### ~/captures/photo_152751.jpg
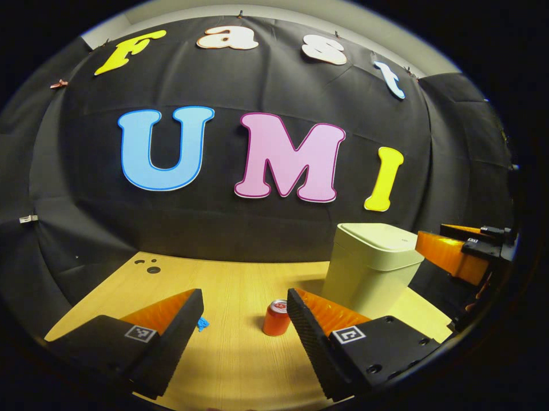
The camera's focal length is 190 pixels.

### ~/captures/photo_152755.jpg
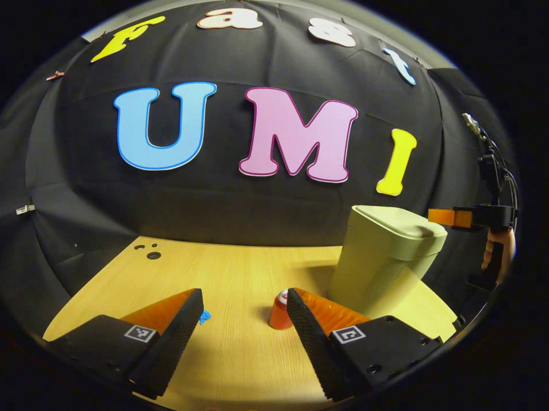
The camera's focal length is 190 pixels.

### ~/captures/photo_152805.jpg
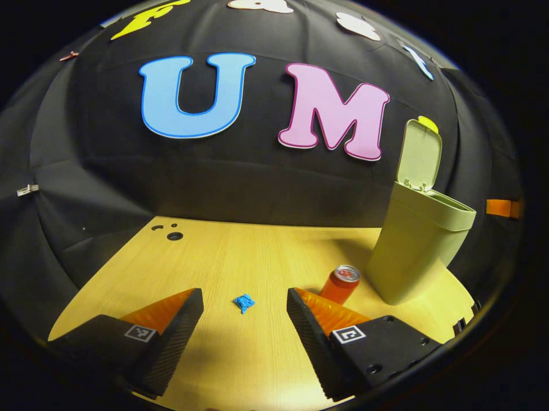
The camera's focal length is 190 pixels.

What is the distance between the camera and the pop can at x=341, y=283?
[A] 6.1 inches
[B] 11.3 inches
[B]

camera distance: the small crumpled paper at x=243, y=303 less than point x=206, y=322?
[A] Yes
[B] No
[B]

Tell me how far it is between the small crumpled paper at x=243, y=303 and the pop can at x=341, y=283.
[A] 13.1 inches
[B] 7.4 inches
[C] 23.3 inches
[B]

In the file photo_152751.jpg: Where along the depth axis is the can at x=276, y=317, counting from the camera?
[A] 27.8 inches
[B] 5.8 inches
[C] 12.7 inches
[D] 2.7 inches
[C]

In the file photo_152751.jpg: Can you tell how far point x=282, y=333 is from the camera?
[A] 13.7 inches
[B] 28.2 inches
[A]

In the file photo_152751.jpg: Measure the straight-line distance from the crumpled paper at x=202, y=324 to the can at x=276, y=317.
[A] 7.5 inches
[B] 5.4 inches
[A]

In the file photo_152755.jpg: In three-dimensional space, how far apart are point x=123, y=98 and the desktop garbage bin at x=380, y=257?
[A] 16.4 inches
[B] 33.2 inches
[B]

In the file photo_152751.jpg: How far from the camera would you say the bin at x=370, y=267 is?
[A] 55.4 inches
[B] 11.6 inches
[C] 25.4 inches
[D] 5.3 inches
[B]

